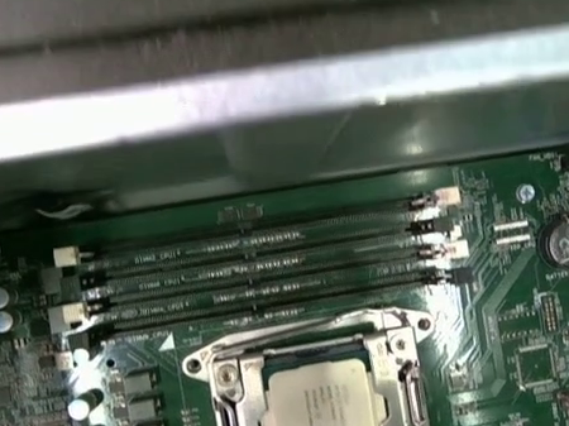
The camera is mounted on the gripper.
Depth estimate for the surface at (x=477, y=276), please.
About 205 millimetres.
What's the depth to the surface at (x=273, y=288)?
198 millimetres from the camera.
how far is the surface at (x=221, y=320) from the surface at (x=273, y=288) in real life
Just about 24 millimetres.
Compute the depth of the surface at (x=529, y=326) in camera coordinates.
I'd say 205 millimetres.
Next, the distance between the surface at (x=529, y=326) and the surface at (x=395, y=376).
That's roughly 62 millimetres.
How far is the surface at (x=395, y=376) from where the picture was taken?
Somewhere near 194 millimetres.
